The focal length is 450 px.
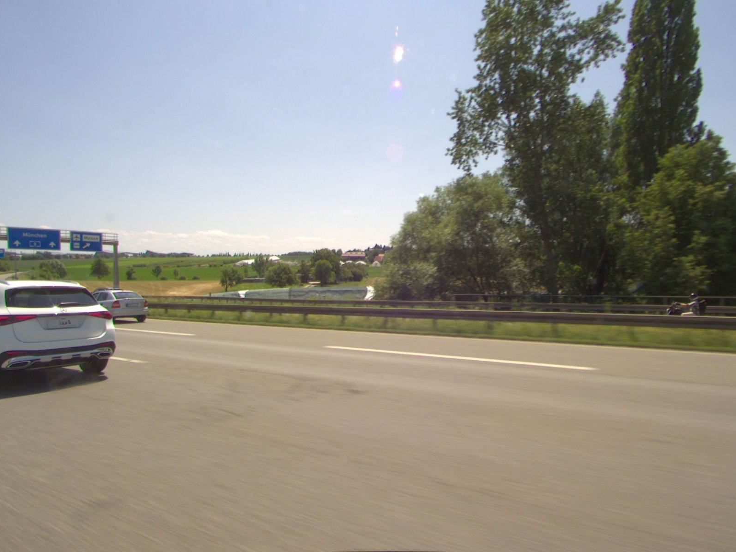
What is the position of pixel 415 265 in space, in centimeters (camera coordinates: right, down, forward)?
(365, -79, 3440)

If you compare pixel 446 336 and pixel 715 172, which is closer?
pixel 446 336

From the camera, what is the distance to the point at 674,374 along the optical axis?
25.4ft

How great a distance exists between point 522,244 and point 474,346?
109 feet

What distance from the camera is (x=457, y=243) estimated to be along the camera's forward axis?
3576 centimetres

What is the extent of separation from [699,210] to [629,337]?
22268mm

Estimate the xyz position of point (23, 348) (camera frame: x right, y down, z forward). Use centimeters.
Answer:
(-442, 91, 601)

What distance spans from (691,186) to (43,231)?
68258 millimetres

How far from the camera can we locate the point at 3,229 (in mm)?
56182

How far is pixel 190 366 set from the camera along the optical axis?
892 centimetres

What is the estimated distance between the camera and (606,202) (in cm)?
3374

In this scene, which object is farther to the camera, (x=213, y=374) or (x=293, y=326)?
(x=293, y=326)

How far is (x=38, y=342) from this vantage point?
6.01 m

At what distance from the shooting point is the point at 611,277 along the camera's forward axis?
51.4 meters

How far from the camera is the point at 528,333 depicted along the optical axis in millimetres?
13334

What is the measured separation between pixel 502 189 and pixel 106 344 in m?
39.6

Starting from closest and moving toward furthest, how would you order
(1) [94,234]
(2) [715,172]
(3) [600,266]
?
(2) [715,172] < (3) [600,266] < (1) [94,234]

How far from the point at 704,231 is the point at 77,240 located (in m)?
68.1

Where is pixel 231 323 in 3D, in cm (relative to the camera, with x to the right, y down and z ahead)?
(-599, 199, 2010)

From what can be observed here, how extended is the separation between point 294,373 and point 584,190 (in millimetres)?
41982

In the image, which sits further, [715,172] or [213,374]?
[715,172]

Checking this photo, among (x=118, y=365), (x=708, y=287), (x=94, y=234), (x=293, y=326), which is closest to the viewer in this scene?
(x=118, y=365)

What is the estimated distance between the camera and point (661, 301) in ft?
93.3
